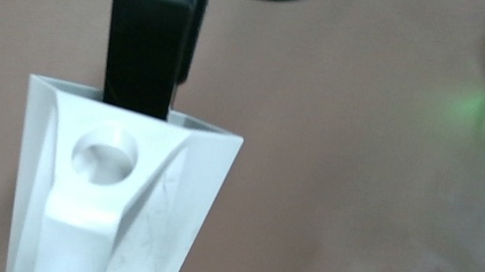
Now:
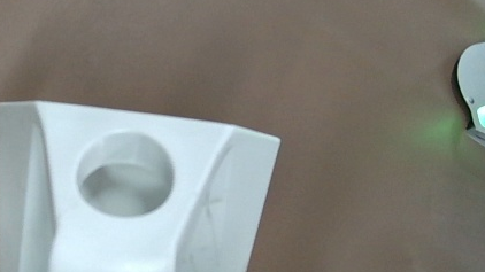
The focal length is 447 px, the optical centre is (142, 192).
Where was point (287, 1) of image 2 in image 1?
out of view
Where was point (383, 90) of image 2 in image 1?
[411, 61]
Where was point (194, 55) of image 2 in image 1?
[219, 12]
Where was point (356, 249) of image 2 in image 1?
[354, 217]
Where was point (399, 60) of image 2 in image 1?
[434, 31]
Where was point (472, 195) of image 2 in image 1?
out of view
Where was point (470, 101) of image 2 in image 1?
out of view
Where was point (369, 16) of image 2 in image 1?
out of view
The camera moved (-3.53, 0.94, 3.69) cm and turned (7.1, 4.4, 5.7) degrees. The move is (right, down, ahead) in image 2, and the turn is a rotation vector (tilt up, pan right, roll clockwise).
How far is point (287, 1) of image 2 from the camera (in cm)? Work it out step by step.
Match in image 1: out of view, so can't triangulate
Depth ≈ 66.7 cm
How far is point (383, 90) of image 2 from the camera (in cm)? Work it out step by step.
Match in image 1: (411, 61)
Lens distortion: small
Without the rotation = (411, 61) rotated by (-7.1, -4.4, -5.7) degrees = (349, 101)
Disparity in x = 349 − 383 = -34 px
Pixels from centre = 349 − 142 = 207 px
Depth = (focal length × move right − pixels from centre × move ahead) / disparity = (447 × (-3.53) − 207 × 3.69) / (-34) = (-1577.91 − 763.83) / (-34) = -2341.74 / (-34) = 68.9 cm
